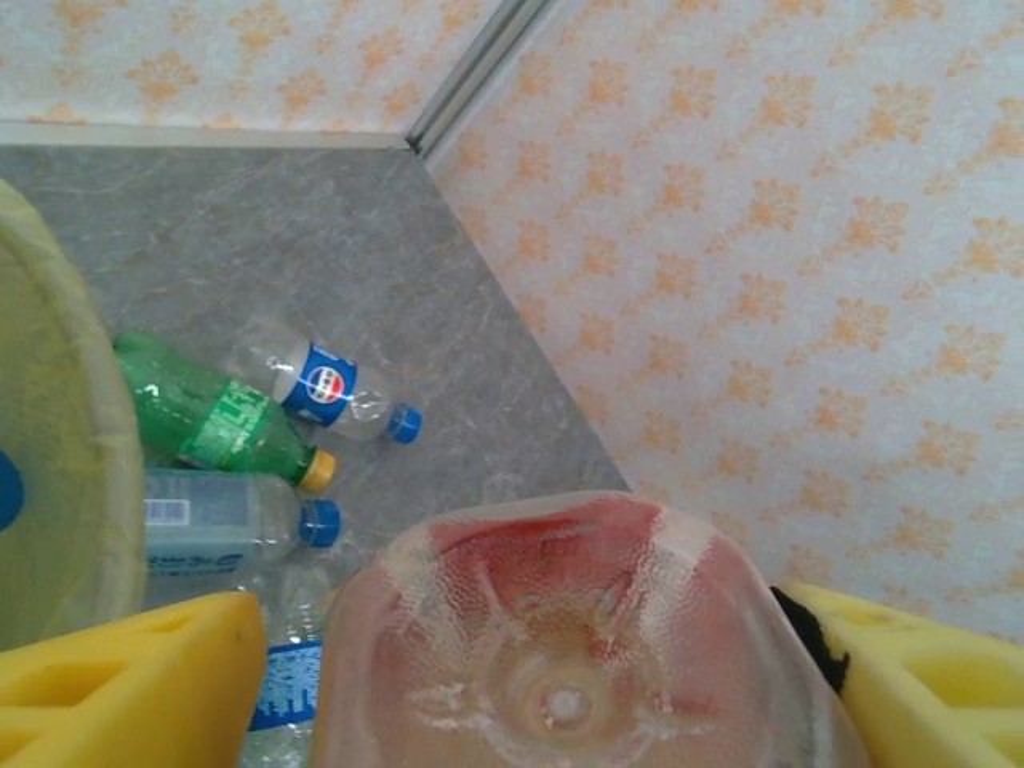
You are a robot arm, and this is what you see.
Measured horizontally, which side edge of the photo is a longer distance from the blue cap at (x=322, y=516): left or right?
right
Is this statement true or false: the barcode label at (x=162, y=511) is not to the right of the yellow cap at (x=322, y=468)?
true
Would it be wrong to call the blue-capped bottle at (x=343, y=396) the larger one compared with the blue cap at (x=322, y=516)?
no
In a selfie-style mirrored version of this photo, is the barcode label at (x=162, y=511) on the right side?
yes
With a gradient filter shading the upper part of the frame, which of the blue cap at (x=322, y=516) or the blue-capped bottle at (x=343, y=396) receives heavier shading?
the blue-capped bottle
